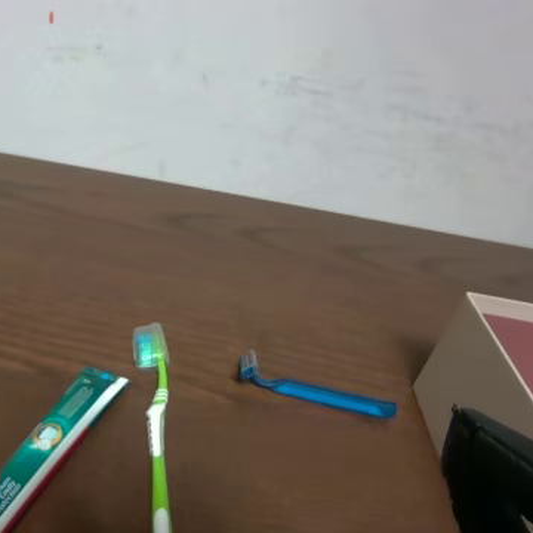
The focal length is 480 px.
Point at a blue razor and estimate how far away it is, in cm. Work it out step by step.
Position in the image: (336, 399)
Endpoints: (240, 363), (390, 418)
Apparent span = √((390 - 240)² + (418 - 363)²) = 160 px
Actual span ≈ 10.9 cm
Distance from the camera = focal length × actual span / apparent span = 480 × 10.9 / 160 = 32.7 cm
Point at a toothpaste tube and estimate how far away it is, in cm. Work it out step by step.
Position in the image: (30, 468)
Endpoints: (27, 438), (59, 464)
Apparent span = √((59 - 27)² + (464 - 438)²) = 41 px
Actual span ≈ 2.2 cm
Distance from the camera = focal length × actual span / apparent span = 480 × 2.2 / 41 = 25.8 cm
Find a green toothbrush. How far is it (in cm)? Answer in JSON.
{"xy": [151, 356], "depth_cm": 33.2}
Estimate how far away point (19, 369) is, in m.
0.315
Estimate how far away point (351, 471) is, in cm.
29.3
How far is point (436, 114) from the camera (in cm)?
55.4
